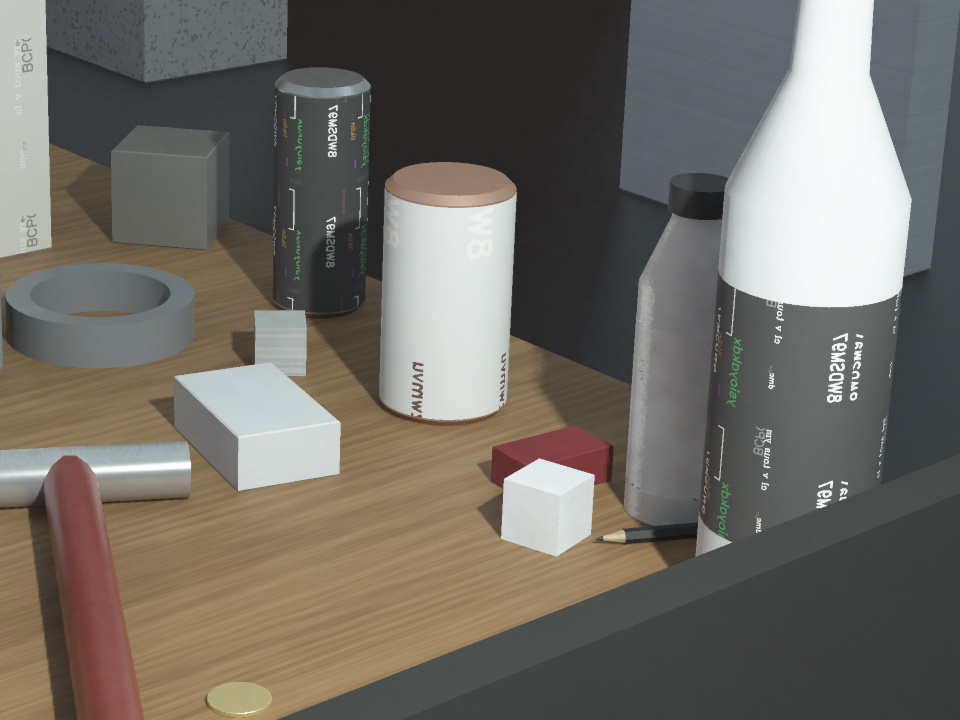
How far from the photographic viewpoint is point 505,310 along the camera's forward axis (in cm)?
122.1

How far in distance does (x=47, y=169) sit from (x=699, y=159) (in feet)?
7.58

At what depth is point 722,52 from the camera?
358.8cm

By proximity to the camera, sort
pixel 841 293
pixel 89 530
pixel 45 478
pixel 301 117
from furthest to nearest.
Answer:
1. pixel 301 117
2. pixel 45 478
3. pixel 89 530
4. pixel 841 293

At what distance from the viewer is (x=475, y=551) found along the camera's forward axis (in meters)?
1.09

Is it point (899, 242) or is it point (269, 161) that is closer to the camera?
point (899, 242)

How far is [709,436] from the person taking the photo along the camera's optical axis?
3.349 feet

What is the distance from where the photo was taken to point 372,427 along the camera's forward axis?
1.22 m

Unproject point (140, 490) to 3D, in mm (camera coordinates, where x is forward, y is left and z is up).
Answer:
(1116, 157, -60)

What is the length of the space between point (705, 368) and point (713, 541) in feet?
0.32

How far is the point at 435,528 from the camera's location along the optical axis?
43.78 inches

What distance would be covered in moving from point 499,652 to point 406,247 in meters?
0.55

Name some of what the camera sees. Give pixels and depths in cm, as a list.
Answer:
- box (256, 426): 114.3 cm

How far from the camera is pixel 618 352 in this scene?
123.50 inches

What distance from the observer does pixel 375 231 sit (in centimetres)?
356.8

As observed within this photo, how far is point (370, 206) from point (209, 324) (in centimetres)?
234.1

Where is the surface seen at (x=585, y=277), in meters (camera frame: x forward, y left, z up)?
(3.411, -0.149, 0.116)

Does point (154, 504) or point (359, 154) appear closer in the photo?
point (154, 504)
